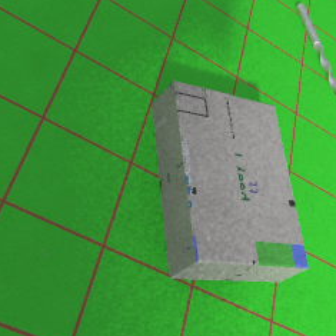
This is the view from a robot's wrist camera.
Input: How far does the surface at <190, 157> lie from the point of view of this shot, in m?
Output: 0.263
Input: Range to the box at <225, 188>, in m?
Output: 0.265
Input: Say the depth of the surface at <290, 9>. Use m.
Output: 0.395
